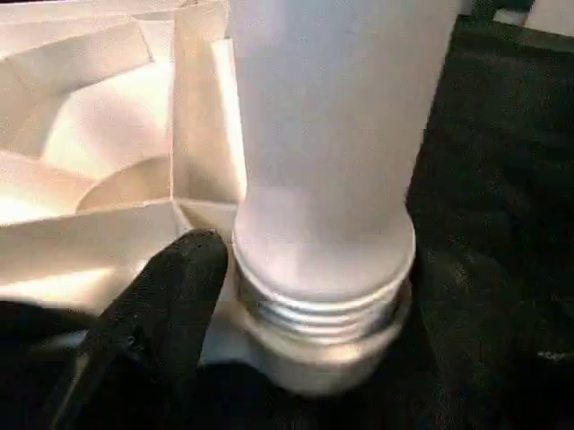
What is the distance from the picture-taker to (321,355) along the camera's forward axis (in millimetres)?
86

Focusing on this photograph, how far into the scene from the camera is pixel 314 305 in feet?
0.264

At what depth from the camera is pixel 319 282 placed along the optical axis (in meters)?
0.079

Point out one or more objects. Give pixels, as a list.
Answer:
- ribbed collar (325, 320)
